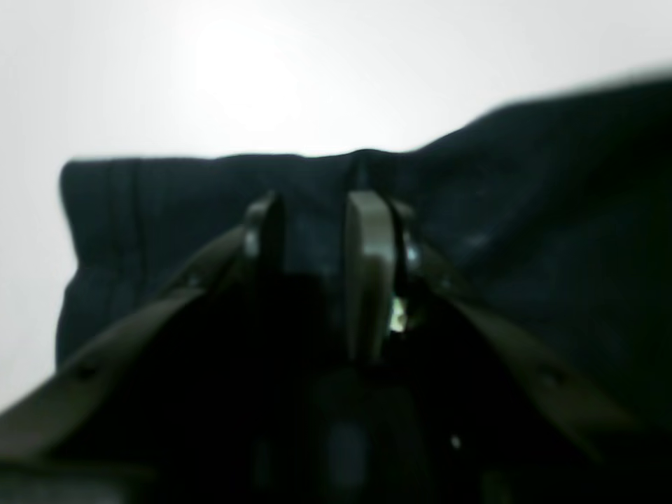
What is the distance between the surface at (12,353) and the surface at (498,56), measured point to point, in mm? 220
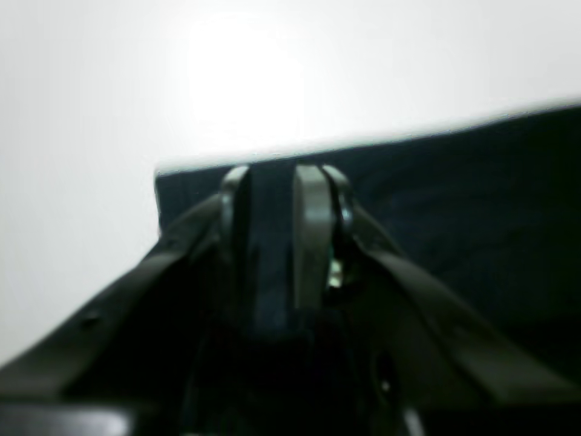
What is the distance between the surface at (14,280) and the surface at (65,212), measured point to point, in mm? 63
